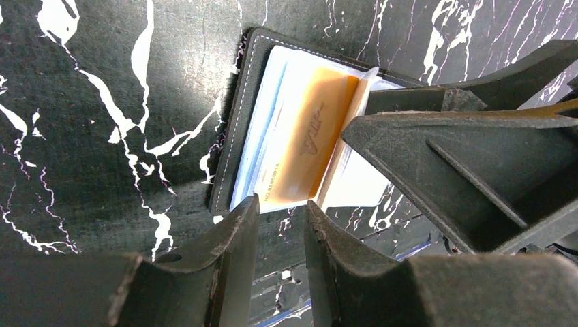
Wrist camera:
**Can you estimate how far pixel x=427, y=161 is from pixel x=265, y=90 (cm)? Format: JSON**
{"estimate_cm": 8.2}

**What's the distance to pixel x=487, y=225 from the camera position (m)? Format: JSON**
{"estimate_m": 0.129}

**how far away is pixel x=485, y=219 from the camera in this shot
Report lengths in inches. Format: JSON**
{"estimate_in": 5.1}

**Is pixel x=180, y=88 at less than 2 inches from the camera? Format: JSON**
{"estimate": false}

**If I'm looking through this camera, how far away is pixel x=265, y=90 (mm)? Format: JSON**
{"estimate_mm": 147}

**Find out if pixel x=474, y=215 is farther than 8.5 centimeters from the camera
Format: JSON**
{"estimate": true}

